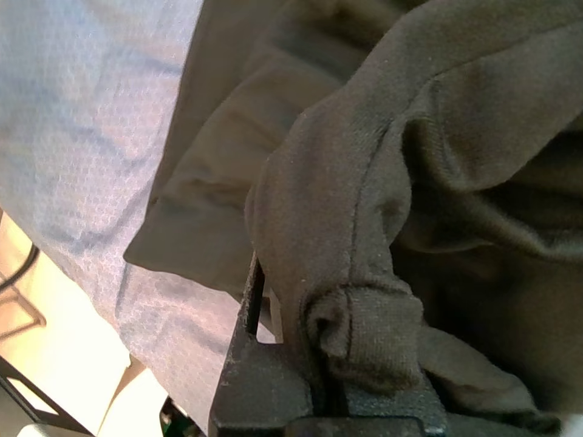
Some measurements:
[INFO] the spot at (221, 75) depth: 20.6 cm.
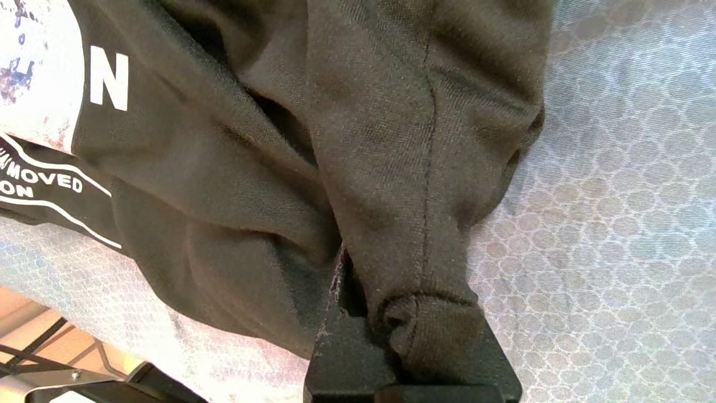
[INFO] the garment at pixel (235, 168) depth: 12.5 cm.
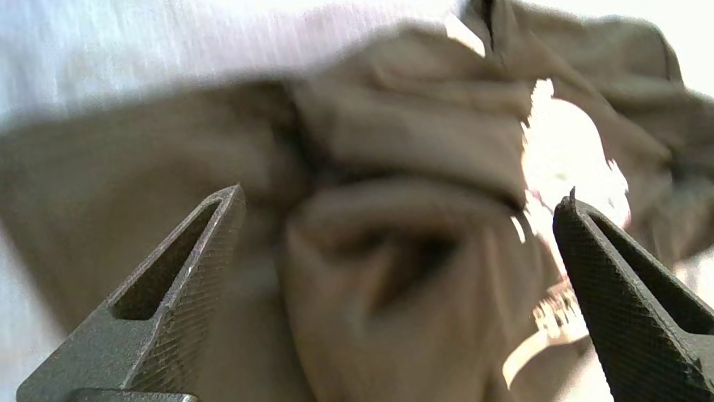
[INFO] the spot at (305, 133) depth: 19.2 cm.
